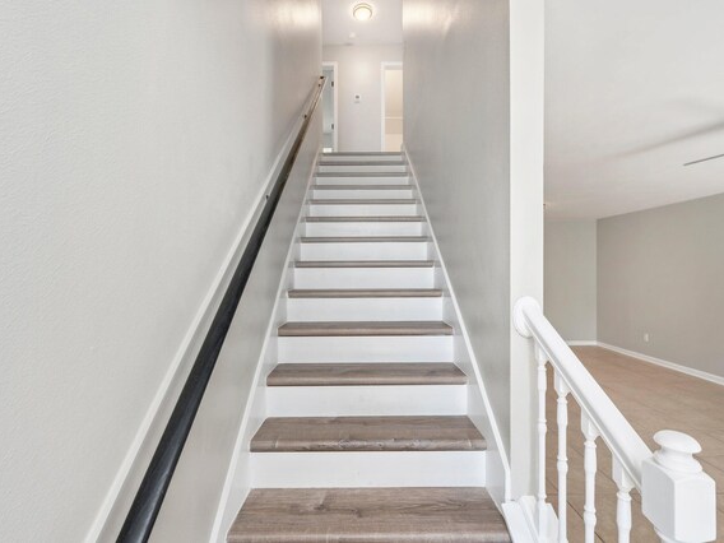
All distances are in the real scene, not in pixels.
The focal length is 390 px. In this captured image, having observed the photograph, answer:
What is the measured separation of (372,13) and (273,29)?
4.42 meters

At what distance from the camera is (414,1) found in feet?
11.3

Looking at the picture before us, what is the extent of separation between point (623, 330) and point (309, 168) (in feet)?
20.2

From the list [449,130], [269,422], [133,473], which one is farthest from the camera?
[449,130]

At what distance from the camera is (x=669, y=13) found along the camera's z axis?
1.63m

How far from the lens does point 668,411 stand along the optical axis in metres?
3.81

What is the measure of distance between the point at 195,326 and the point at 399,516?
89cm

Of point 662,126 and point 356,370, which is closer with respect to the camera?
point 356,370

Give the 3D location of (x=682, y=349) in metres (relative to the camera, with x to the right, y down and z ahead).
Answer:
(4.43, 1.09, 5.37)

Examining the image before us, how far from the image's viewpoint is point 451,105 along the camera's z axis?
6.84 feet

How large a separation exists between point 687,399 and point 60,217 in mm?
5553

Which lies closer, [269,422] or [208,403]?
[208,403]

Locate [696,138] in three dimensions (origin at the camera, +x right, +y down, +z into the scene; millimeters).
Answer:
(2571, -1024, 2986)

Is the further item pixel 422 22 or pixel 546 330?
pixel 422 22

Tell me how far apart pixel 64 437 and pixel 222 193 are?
871 millimetres

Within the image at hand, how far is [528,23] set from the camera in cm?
125

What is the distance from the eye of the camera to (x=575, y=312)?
24.0ft

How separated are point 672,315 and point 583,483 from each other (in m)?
4.65

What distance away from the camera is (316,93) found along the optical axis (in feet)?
11.4

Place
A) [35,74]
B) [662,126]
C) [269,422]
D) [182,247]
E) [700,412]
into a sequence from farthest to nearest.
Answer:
1. [700,412]
2. [662,126]
3. [269,422]
4. [182,247]
5. [35,74]

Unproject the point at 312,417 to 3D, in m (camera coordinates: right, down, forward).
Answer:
(-0.21, 0.62, 1.63)

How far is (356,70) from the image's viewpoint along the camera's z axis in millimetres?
6601

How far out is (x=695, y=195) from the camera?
4.98 m
